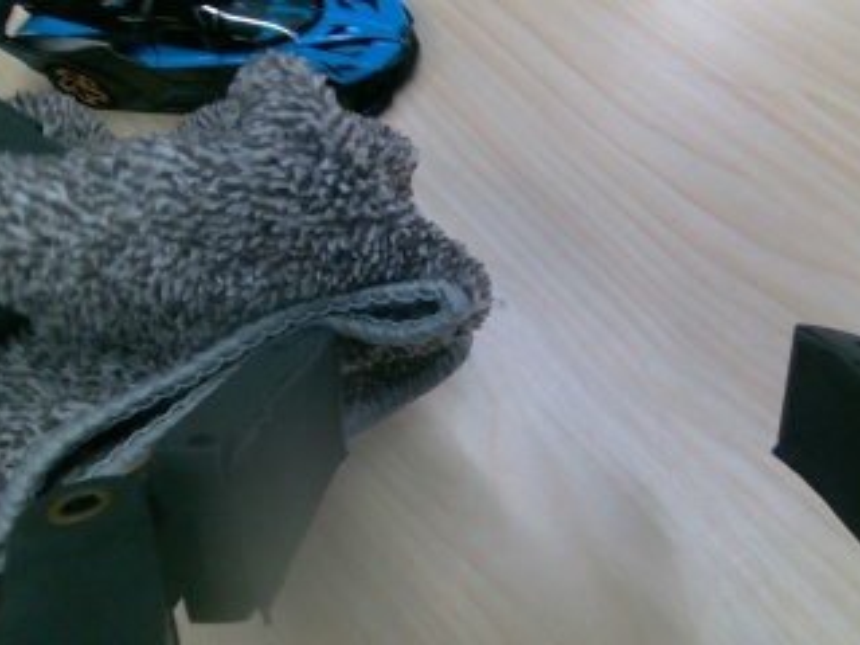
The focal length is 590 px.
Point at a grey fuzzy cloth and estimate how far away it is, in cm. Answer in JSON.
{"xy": [192, 240], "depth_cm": 9.4}
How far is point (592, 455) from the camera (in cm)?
16.6
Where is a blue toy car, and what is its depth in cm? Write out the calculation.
Position in the image: (135, 55)
Endpoints: (14, 56), (415, 56)
Span in the image = 415 - 14 = 401 px
Real span ≈ 14.3 cm
Distance = focal length · real span / span in the image = 590 · 14.3 / 401 = 21.0 cm
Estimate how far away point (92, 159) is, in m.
0.09
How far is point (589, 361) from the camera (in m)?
0.18
